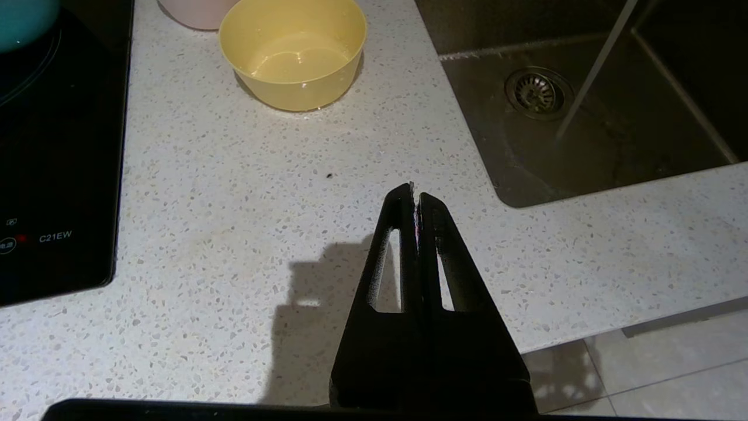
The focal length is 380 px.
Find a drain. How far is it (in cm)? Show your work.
Position in the image: (536, 88)
Edge pixels: (508, 77), (567, 107)
Span in pixels = √((567 − 508)² + (107 − 77)²) = 66 px
True span ≈ 10.6 cm
Distance from the camera = focal length × true span / span in pixels = 380 × 10.6 / 66 = 61.0 cm
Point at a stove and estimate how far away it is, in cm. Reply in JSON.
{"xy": [63, 75], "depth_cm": 32.5}
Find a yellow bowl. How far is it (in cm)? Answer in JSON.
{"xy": [292, 40], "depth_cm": 34.9}
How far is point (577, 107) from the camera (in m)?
0.602
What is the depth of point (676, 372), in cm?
94.5
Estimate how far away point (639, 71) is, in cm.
63.6
